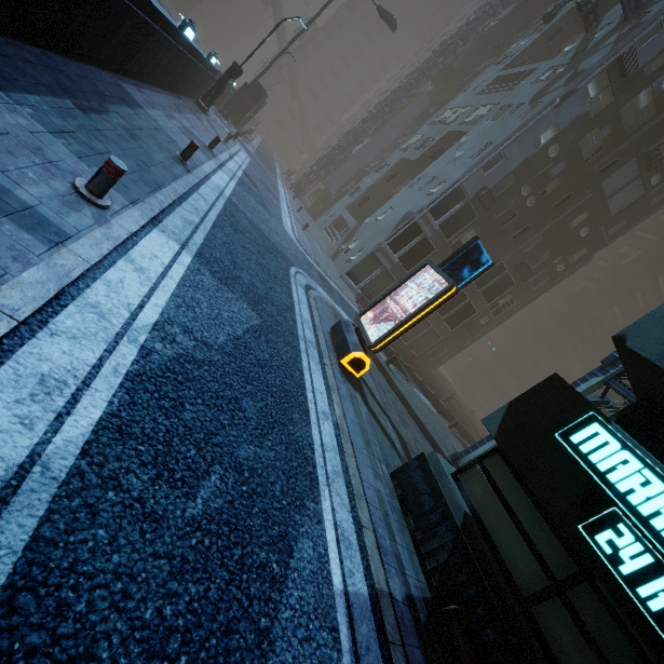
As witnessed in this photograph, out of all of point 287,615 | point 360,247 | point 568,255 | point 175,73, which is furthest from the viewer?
point 568,255

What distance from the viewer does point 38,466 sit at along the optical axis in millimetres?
2153

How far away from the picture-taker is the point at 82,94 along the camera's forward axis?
21.4 feet

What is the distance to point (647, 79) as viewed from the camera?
17949 millimetres

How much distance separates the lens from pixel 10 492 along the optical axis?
1.97 metres

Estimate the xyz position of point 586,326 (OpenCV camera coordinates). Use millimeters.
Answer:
(34617, -769, 47033)

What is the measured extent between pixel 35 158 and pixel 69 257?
1705 millimetres

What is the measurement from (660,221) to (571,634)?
2385 inches

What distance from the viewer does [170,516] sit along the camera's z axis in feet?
8.67

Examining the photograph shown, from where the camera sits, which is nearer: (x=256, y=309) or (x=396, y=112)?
(x=256, y=309)

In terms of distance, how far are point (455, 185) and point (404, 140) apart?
14370 mm

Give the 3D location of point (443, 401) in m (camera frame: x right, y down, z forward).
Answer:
(7.44, 4.61, 23.23)

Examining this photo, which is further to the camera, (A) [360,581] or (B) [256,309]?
(B) [256,309]

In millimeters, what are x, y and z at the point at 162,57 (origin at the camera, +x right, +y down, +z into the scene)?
(-5517, -8925, 11092)

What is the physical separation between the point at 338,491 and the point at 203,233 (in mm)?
5481

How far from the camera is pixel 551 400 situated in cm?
568

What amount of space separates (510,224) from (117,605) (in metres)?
25.8

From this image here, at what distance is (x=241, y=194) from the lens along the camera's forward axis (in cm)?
1272

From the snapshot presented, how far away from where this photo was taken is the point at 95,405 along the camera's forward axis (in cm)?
272

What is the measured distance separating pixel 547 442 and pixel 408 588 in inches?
116

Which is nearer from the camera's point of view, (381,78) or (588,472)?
(588,472)

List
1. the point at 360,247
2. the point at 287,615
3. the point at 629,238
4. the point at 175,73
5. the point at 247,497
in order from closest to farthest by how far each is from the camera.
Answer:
1. the point at 287,615
2. the point at 247,497
3. the point at 175,73
4. the point at 360,247
5. the point at 629,238

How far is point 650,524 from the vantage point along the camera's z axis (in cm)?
399
